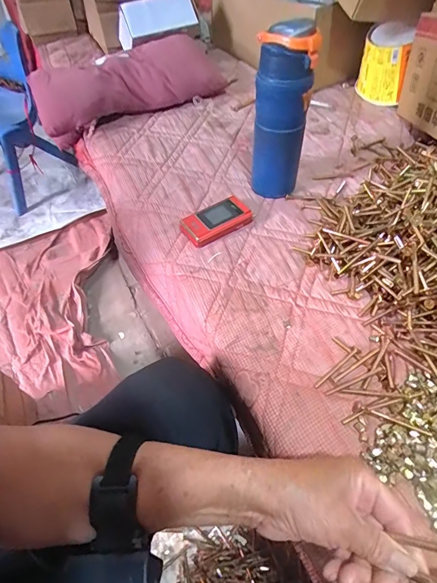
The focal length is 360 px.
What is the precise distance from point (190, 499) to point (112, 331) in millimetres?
763

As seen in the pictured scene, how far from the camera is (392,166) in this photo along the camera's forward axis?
0.63 m

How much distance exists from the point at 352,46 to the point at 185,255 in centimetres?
62.4

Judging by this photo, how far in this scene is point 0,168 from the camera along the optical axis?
127.5cm

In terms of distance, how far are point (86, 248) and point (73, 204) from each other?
224mm

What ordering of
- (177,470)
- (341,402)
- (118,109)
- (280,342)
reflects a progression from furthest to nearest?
(118,109) → (280,342) → (341,402) → (177,470)

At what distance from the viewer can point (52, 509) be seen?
28.2cm

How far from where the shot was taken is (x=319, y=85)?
31.58 inches

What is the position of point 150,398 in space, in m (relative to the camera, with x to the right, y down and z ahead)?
(-0.075, 0.117, 0.394)

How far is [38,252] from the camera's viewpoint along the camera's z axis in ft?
3.82

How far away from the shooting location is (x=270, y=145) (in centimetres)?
53.4

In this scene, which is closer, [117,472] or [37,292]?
[117,472]

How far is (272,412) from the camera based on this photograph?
14.86 inches

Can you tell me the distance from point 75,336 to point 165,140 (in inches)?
21.38

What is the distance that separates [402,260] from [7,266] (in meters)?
1.11

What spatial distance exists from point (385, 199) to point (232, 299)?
0.913ft

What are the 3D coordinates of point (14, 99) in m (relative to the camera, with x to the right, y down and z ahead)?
(-0.703, -0.663, 1.245)

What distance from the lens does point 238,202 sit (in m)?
0.55

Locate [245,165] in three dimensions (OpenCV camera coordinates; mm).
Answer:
(48, -227, 650)

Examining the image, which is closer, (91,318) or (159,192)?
(159,192)

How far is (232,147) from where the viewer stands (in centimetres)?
67.7

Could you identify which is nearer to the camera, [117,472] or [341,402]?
[117,472]

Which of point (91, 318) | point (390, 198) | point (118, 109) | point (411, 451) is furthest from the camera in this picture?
point (91, 318)
